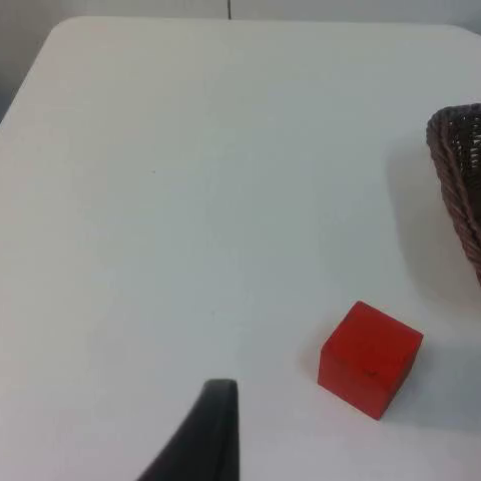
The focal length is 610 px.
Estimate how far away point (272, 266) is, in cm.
49.9
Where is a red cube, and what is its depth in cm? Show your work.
Pixel: (371, 358)
Opposite edges: (341, 398), (391, 318)
Size in the image = sqrt((391 - 341)^2 + (398 - 318)^2) = 94 px
Actual size ≈ 6.4 cm
Distance from the camera = focal length * actual size / size in the image = 610 * 6.4 / 94 = 41.5 cm
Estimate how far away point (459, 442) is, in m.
0.401
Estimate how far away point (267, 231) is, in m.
0.524
